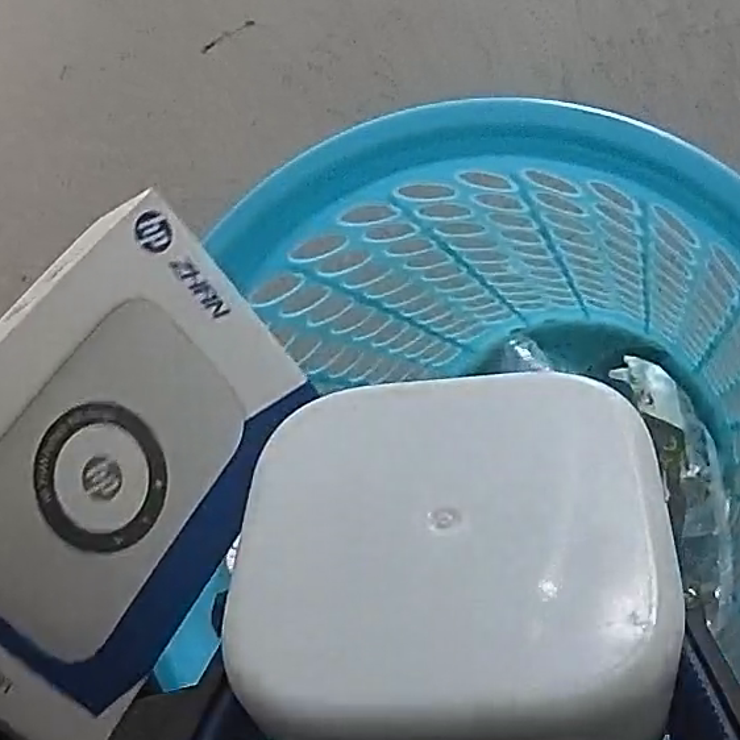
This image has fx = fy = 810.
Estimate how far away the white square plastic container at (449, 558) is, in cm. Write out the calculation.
Physical span ≈ 5.5 cm
Edge pixels: (223, 640), (684, 617)
Apparent span = √((684 − 223)² + (640 − 617)²) = 462 px
Distance = focal length × physical span ÷ apparent span = 810 × 5.5 ÷ 462 = 9.6 cm
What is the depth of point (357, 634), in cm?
8.9
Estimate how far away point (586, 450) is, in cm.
10.2
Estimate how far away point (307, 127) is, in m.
0.530
